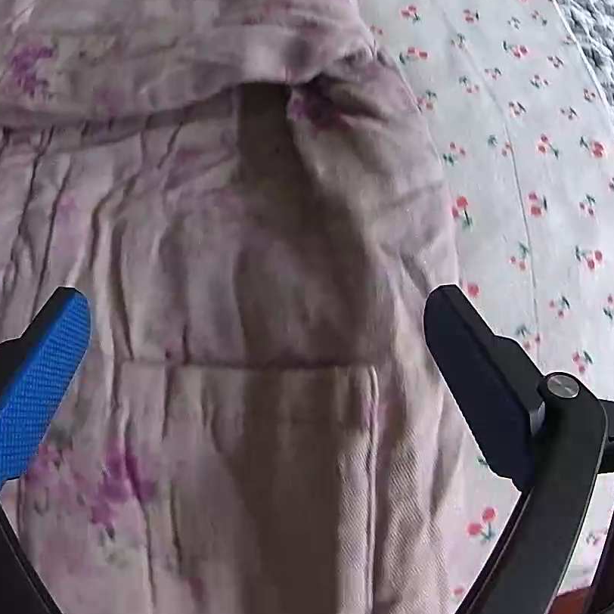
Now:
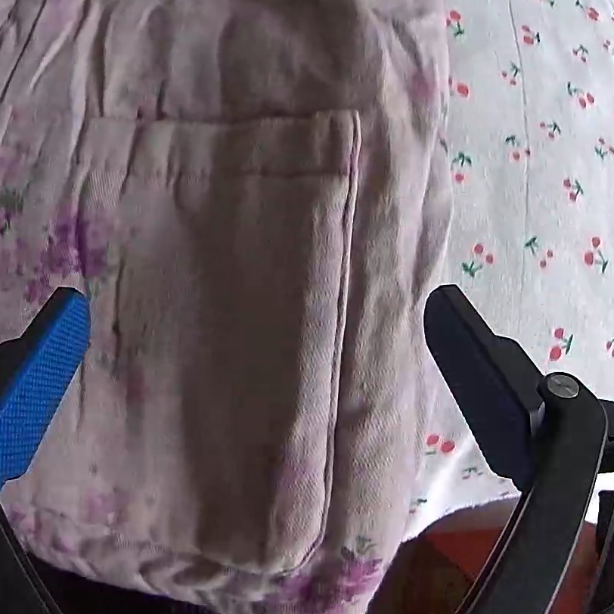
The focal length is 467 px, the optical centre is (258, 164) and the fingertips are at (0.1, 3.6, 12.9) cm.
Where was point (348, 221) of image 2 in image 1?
[371, 466]
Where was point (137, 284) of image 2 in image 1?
[190, 507]
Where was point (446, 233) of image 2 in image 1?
[460, 450]
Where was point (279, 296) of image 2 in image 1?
[315, 525]
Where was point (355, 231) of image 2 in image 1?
[377, 472]
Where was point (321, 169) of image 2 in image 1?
[344, 423]
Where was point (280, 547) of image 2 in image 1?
out of view
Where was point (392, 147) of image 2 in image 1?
[407, 396]
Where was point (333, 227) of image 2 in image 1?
[358, 472]
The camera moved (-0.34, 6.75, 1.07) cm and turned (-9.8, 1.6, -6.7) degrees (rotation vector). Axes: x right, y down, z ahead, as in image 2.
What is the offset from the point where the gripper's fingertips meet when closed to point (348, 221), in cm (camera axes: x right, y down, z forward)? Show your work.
In image 1: (371, 466)
Lens distortion: too large to triangulate
Depth ≈ 14.3 cm
Right of the camera = (x - centre x) × depth / focal length = (348 - 258) × 14.3 / 467 = 2.8 cm
Down from the camera = (y - centre y) × depth / focal length = (221 - 164) × 14.3 / 467 = 1.7 cm
Offset = (right, down, depth) - fingertips = (2.8, 1.7, 14.3) - (0.1, 3.6, 12.9) = (2.7, -1.9, 1.4) cm
Would closing now pinch that exact spot? no
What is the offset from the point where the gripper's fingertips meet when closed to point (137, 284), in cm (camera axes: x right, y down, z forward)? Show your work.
In image 1: (190, 507)
Lens distortion: too large to triangulate
Depth ≈ 16.5 cm
Right of the camera ≈ -4.5 cm
Down from the camera ≈ 4.5 cm
Offset = (right, down, depth) - fingertips = (-4.5, 4.5, 16.5) - (0.1, 3.6, 12.9) = (-4.6, 0.9, 3.6) cm
Would closing now pinch that exact spot? no
